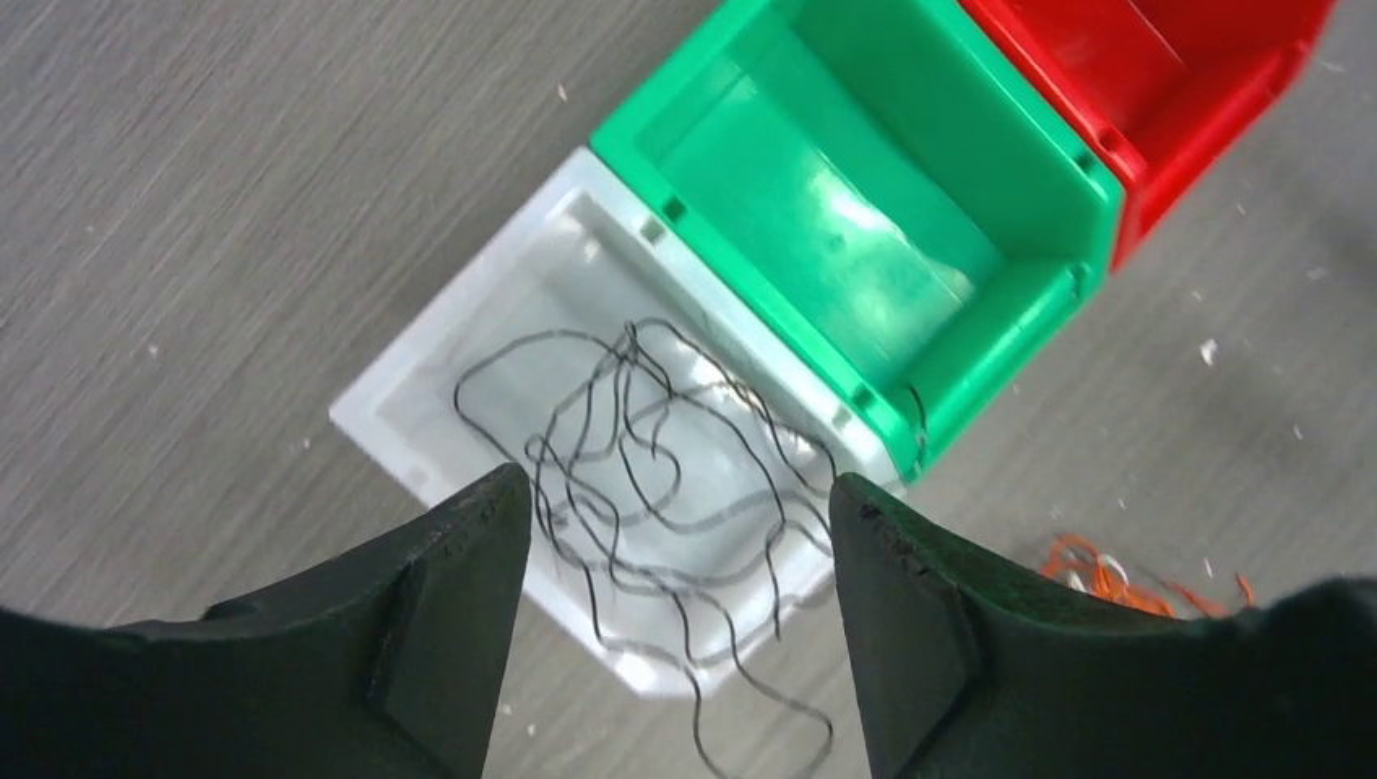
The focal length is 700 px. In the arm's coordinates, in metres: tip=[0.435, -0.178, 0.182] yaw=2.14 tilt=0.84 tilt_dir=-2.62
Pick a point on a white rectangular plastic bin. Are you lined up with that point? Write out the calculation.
White rectangular plastic bin: at (686, 486)
Where the gripper would land if it went straight down: (658, 421)
Gap right in the picture: about 0.012 m
Gap up in the picture: about -0.029 m
Picture right, in the arm's axes = (cos(yaw), sin(yaw)) = (cos(2.14), sin(2.14)) = (-0.539, 0.842)
Picture up, in the arm's axes = (-sin(yaw), cos(yaw)) = (-0.842, -0.539)
Move = gap right * picture right + gap up * picture up = 0.012 * (-0.539, 0.842) + (-0.029) * (-0.842, -0.539) = (0.018, 0.026) m
Goal = tip + move = (0.435, -0.178) + (0.018, 0.026) = (0.453, -0.152) m
Length of the move = sqrt(0.018^2 + 0.026^2) = 0.032 m
Lined up (within 0.02 m)? 0.032 >= 0.02, so no
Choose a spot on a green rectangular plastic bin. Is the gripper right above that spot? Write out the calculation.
Green rectangular plastic bin: at (838, 142)
Where the gripper would land if it went straight down: (658, 421)
Gap right in the picture: about 0.077 m
Gap up in the picture: about 0.123 m
Picture right, in the arm's axes = (cos(yaw), sin(yaw)) = (cos(2.14), sin(2.14)) = (-0.539, 0.842)
Picture up, in the arm's axes = (-sin(yaw), cos(yaw)) = (-0.842, -0.539)
Move = gap right * picture right + gap up * picture up = 0.077 * (-0.539, 0.842) + 0.123 * (-0.842, -0.539) = (-0.145, -0.001) m
Goal = tip + move = (0.435, -0.178) + (-0.145, -0.001) = (0.290, -0.179) m
Length of the move = sqrt((-0.145)^2 + (-0.001)^2) = 0.145 m
Lined up (within 0.02 m)? 0.145 >= 0.02, so no
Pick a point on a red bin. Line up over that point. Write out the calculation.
Red bin: at (1160, 72)
Where the gripper would land if it went straight down: (658, 421)
Gap right in the picture: about 0.226 m
Gap up in the picture: about 0.159 m
Picture right, in the arm's axes = (cos(yaw), sin(yaw)) = (cos(2.14), sin(2.14)) = (-0.539, 0.842)
Picture up, in the arm's axes = (-sin(yaw), cos(yaw)) = (-0.842, -0.539)
Move = gap right * picture right + gap up * picture up = 0.226 * (-0.539, 0.842) + 0.159 * (-0.842, -0.539) = (-0.256, 0.105) m
Goal = tip + move = (0.435, -0.178) + (-0.256, 0.105) = (0.179, -0.073) m
Length of the move = sqrt((-0.256)^2 + 0.105^2) = 0.277 m
Lined up before the move (within 0.02 m)? 0.277 >= 0.02, so no
